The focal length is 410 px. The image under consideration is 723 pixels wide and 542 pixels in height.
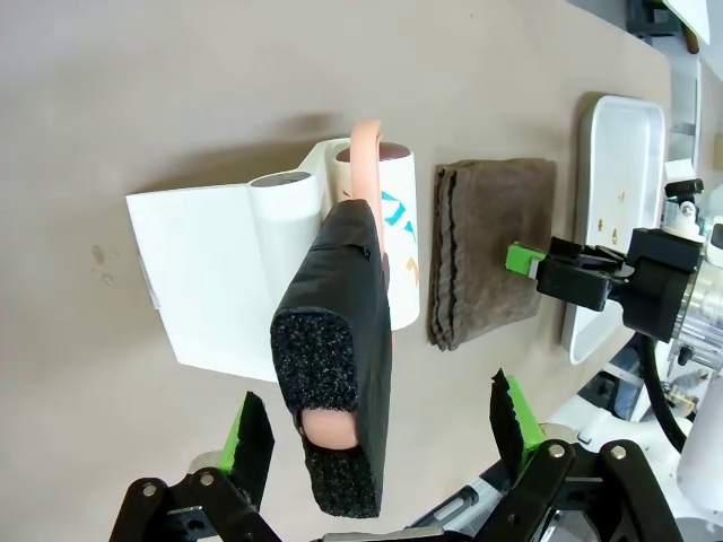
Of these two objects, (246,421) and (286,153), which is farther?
(286,153)

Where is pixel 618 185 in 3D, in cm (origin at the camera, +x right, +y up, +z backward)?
(36.8, 15.7, -51.3)

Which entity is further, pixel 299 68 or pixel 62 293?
pixel 299 68

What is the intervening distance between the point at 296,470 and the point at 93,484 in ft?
0.544

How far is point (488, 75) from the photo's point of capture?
29.4 centimetres

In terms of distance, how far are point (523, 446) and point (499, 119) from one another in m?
0.297

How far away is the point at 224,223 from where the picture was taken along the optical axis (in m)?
0.166

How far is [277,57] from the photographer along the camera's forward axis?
19.8 centimetres

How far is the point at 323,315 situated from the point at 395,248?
0.443 ft

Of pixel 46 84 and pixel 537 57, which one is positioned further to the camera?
pixel 537 57

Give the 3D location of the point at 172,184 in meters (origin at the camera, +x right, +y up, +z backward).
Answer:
(-0.103, 0.056, -0.192)

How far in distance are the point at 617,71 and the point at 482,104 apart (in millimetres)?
313

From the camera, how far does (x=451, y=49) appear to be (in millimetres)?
264

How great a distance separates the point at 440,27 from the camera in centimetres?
25.1

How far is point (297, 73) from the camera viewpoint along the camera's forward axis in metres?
0.209

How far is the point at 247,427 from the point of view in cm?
12.0

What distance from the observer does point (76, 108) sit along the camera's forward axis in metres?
0.147

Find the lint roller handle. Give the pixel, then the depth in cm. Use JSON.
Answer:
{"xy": [340, 374], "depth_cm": 9.5}
